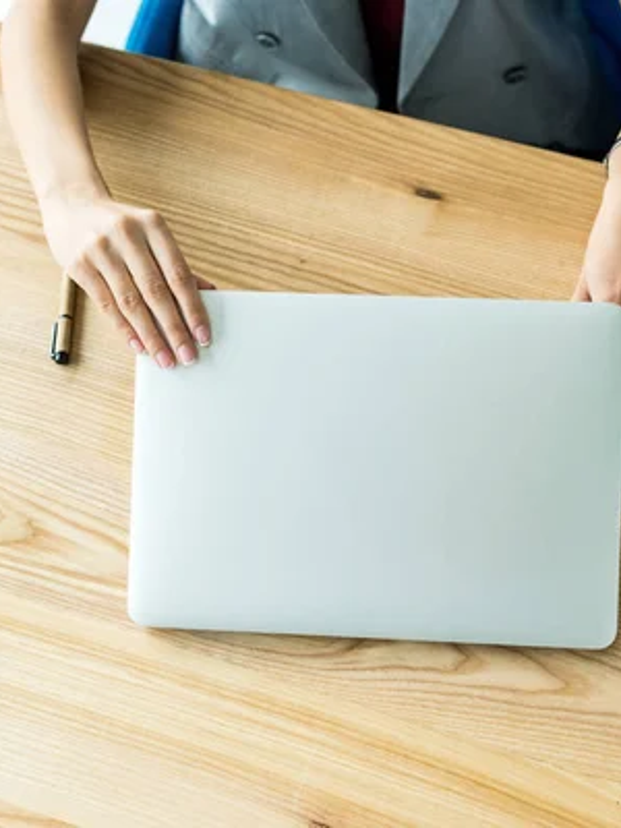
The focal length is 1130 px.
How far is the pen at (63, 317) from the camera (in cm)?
83.3
